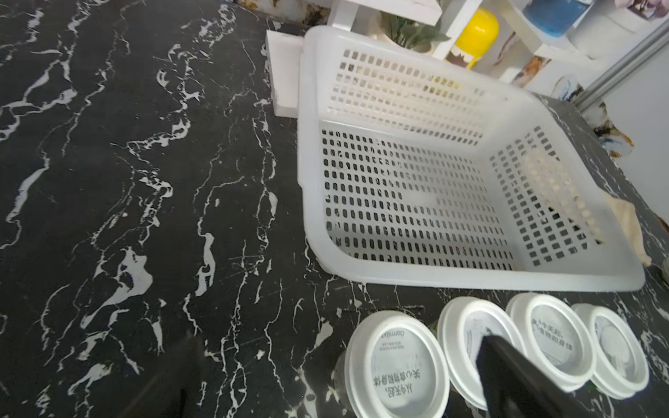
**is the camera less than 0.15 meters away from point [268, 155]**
Nope.

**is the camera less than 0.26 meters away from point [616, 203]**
Nope.

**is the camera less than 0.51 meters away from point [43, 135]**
Yep.

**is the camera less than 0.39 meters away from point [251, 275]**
Yep.

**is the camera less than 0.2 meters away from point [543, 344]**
Nope.

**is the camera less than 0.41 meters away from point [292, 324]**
Yep.

